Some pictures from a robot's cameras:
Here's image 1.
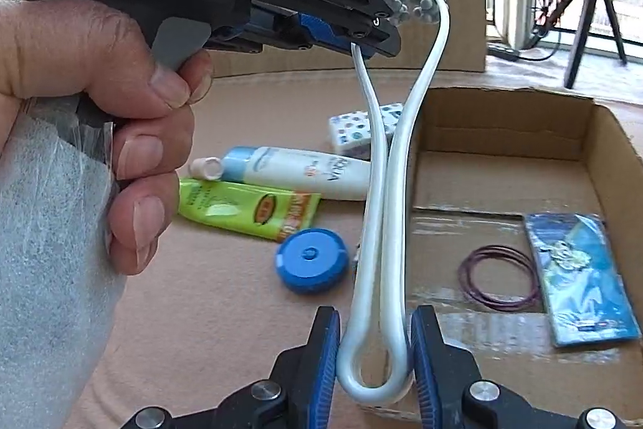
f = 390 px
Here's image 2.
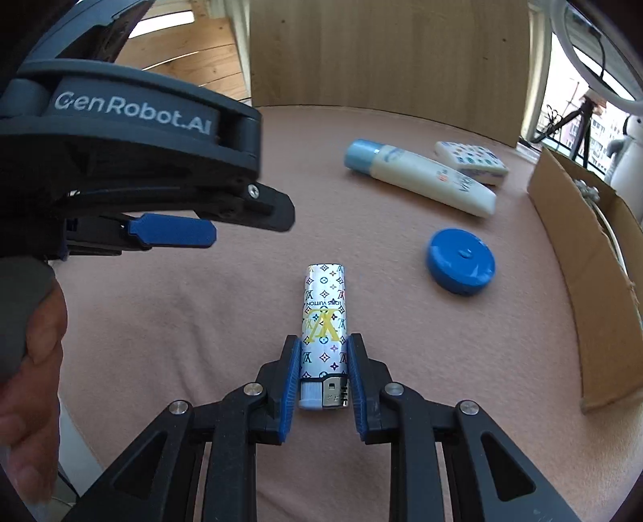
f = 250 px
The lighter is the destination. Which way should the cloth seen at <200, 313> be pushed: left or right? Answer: right
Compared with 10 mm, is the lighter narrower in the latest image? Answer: nope
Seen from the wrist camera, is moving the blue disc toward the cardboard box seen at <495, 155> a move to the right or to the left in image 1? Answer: right
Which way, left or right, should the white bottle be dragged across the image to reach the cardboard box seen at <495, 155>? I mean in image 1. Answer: right
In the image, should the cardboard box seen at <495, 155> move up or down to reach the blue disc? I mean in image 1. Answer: down
